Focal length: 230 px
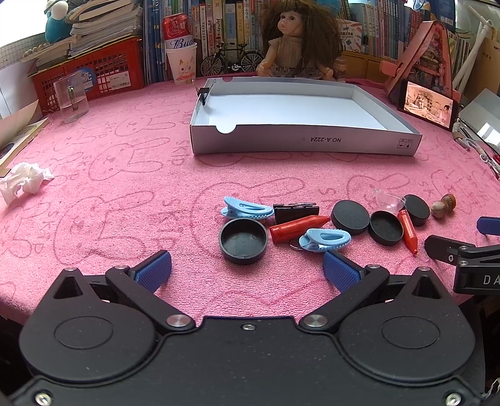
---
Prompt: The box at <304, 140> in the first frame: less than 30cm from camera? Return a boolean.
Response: true

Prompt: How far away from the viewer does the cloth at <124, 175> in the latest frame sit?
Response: 23.1cm

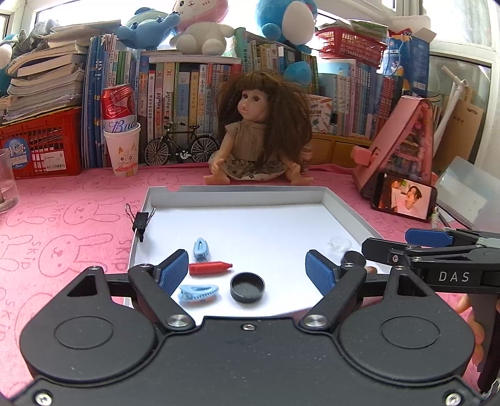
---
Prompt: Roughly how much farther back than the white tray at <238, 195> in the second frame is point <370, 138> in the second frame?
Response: 31.2cm

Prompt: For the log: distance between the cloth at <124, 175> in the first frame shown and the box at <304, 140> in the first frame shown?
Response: 20.3cm

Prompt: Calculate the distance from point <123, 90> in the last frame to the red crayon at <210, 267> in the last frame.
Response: 34.7cm

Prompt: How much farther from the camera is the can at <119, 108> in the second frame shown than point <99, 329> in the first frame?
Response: 30.9cm

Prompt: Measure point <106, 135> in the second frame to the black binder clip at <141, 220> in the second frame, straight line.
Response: 24.3cm

